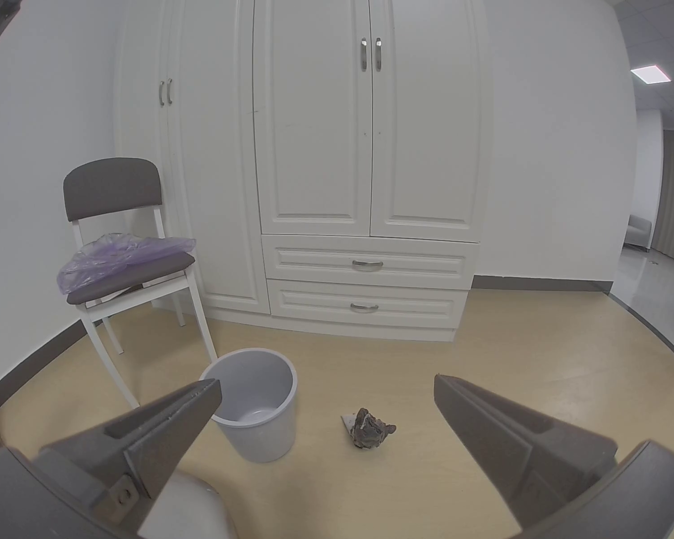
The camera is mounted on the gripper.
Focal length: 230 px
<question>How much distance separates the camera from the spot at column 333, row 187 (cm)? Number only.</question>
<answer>74.9</answer>
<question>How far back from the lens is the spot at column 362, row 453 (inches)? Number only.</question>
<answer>20.6</answer>
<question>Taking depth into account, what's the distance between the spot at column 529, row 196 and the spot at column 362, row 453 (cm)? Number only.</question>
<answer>154.7</answer>
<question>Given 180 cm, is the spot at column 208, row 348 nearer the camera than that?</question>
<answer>yes</answer>
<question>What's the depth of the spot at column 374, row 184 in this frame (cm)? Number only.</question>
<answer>72.9</answer>
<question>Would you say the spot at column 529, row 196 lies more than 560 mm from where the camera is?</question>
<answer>yes</answer>
